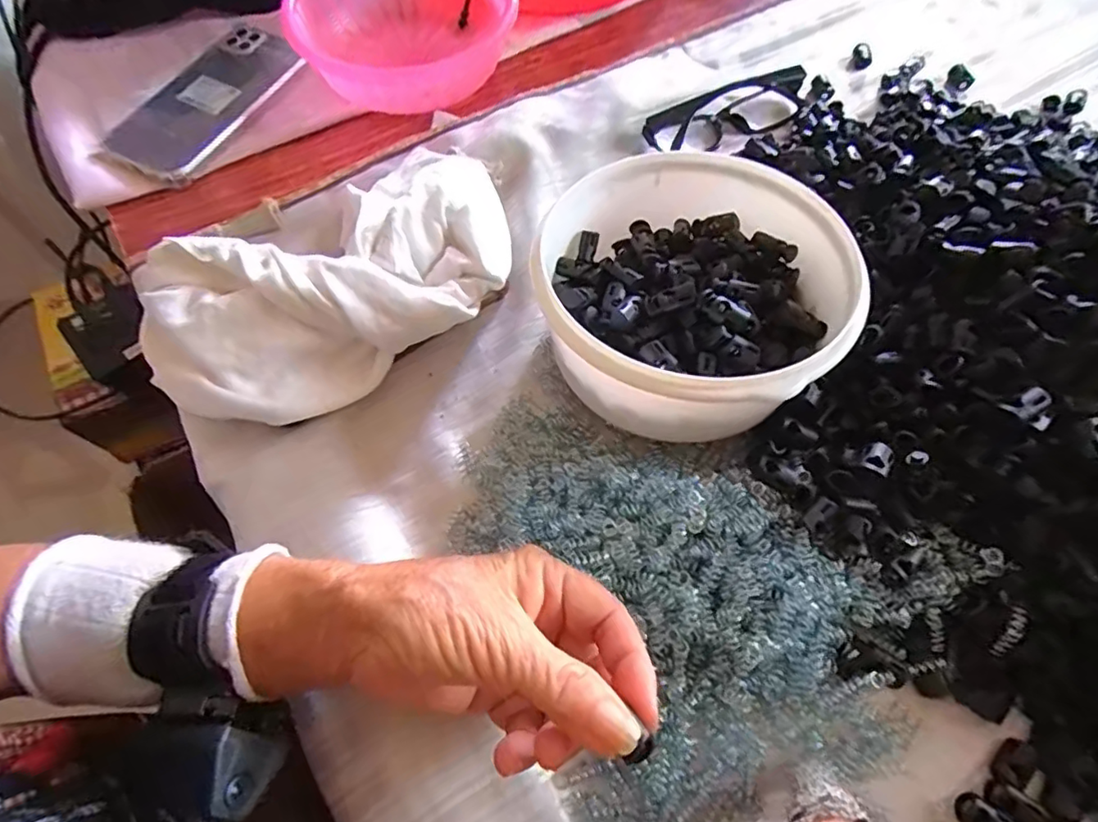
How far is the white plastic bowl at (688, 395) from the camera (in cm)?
31.5
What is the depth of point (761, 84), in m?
0.406
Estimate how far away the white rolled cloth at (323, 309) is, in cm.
33.6
